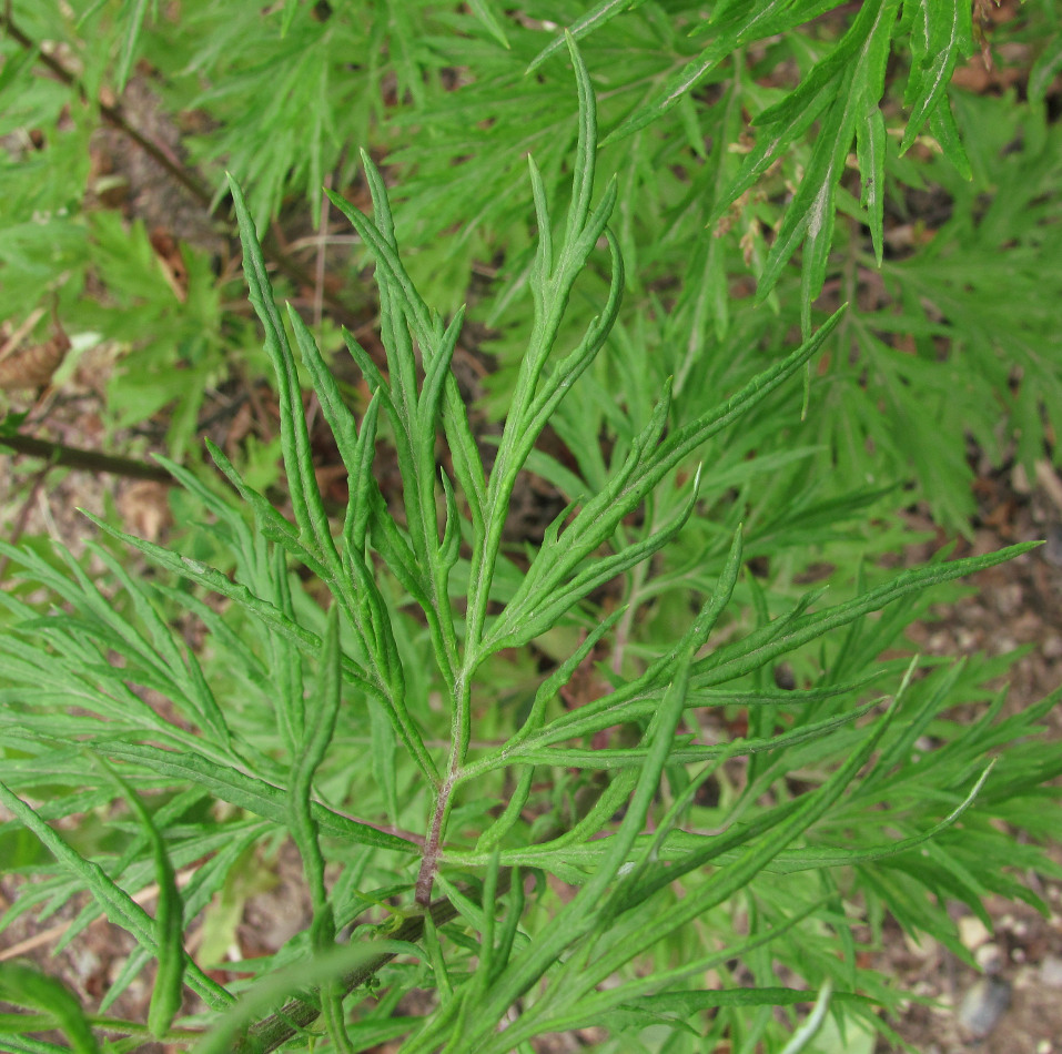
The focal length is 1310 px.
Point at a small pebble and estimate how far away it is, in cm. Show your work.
Pixel: (983, 1005)
Edge pixels: (970, 1034), (999, 978)
Apparent size = sqrt((999 - 970)**2 + (1034 - 978)**2) = 63 px
Physical size ~ 1.7 cm
Depth = focal length * physical size / apparent size = 1310 * 1.7 / 63 = 35.3 cm
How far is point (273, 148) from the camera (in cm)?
27.9
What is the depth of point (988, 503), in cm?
37.2
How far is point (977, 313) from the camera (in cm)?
29.2
